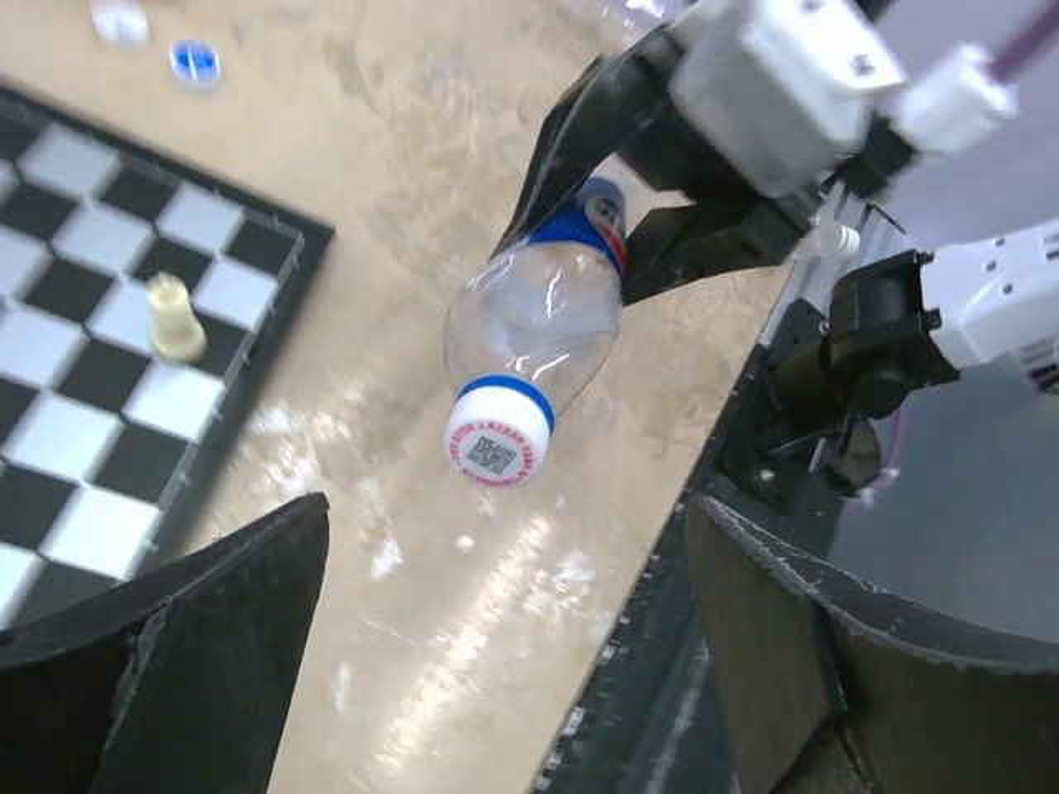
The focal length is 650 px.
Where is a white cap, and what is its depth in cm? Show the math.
Location: (502, 422)
Edges: (482, 483), (516, 379)
Size in pixels = √((516 - 482)² + (483 - 379)²) = 109 px
True size ≈ 3.2 cm
Depth = focal length × true size / size in pixels = 650 × 3.2 / 109 = 19.1 cm
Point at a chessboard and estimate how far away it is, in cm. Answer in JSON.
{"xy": [116, 434], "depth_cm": 31.6}
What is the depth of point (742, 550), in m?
0.11
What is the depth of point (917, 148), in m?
0.15
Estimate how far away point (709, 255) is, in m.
0.24
